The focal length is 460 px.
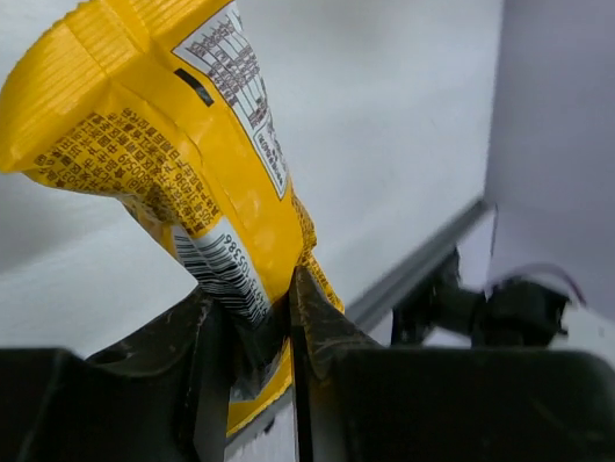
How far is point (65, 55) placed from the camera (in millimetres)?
78

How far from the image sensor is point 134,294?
228 millimetres

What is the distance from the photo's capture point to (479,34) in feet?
1.906

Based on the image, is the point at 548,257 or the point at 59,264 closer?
the point at 59,264

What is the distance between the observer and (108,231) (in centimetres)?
20.9

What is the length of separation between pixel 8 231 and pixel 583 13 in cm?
73.9

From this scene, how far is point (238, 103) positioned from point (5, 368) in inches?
2.81

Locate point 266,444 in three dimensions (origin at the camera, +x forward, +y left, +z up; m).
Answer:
(0.352, 0.032, -0.165)

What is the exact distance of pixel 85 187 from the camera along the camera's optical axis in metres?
0.082

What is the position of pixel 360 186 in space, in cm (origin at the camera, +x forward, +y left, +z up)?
(40.1, -4.6, 3.9)

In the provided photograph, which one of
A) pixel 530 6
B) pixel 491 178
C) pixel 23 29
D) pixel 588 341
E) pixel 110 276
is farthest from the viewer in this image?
pixel 491 178

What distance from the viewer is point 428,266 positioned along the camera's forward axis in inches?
22.62

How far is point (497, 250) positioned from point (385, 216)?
449 mm

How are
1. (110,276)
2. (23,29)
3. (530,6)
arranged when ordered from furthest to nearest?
1. (530,6)
2. (110,276)
3. (23,29)

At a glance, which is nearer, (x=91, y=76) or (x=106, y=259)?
(x=91, y=76)

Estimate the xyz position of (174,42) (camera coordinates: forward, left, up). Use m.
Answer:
(0.086, 0.026, 0.037)

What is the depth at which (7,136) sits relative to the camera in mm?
74

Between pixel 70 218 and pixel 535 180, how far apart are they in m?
0.727

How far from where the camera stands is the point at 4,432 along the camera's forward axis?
0.121 feet

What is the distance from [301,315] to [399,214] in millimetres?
398

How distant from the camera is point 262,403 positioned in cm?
13.5

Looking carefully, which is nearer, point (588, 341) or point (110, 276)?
point (110, 276)
